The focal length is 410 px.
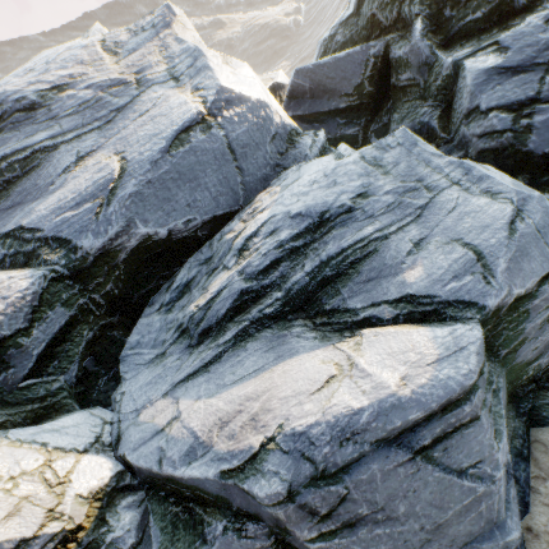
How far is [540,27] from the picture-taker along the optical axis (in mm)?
8093

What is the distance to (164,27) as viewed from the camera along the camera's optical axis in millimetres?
12371

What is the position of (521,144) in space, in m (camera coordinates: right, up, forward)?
(4.15, 2.12, 7.27)

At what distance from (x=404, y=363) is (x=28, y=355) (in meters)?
5.50

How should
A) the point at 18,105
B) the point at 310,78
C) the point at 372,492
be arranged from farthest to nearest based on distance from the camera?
the point at 310,78, the point at 18,105, the point at 372,492

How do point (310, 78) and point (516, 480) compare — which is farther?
point (310, 78)

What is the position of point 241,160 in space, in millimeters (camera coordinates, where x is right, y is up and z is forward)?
(-657, 2214, 8470)

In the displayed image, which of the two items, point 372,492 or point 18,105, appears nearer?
point 372,492

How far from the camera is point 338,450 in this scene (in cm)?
364

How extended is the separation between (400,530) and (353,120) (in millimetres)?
10860

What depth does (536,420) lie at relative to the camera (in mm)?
5559

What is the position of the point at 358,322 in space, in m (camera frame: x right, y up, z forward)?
(1.05, -0.62, 5.11)

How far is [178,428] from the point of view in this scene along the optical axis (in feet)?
15.6

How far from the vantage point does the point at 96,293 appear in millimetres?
7281

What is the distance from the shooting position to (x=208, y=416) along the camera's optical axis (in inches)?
182

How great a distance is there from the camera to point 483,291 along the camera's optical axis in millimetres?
4417

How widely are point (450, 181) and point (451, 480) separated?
163 inches

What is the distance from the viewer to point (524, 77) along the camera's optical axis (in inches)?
303

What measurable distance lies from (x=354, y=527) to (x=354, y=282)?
3008mm

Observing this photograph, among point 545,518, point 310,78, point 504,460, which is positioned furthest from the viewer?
point 310,78

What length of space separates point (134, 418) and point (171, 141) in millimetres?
5106

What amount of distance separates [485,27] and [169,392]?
9.53m

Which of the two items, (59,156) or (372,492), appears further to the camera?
(59,156)
